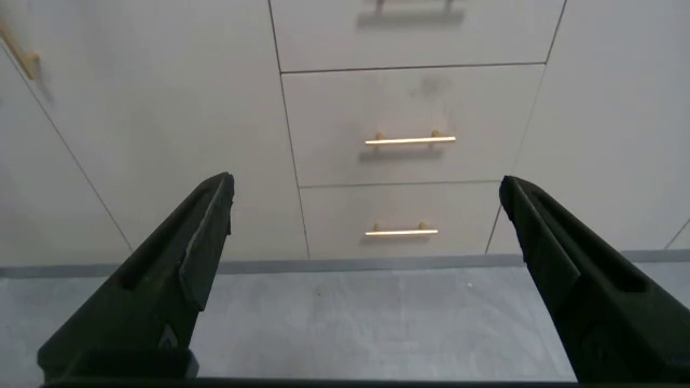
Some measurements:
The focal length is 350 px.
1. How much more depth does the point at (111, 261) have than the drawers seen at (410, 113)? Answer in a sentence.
It's 27.4 cm deeper.
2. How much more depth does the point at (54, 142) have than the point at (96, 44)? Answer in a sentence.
It's 11.6 cm deeper.
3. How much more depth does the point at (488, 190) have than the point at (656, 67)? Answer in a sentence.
It's 16.8 cm deeper.
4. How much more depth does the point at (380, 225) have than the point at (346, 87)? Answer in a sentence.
It's 23.1 cm deeper.
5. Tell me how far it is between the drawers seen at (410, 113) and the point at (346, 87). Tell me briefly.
Roughly 12.1 cm in a straight line.
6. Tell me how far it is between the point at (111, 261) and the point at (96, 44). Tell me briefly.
Roughly 58.1 cm in a straight line.
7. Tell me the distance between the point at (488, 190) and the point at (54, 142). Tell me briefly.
roughly 84.6 cm
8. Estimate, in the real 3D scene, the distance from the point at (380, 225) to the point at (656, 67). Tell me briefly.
roughly 56.5 cm
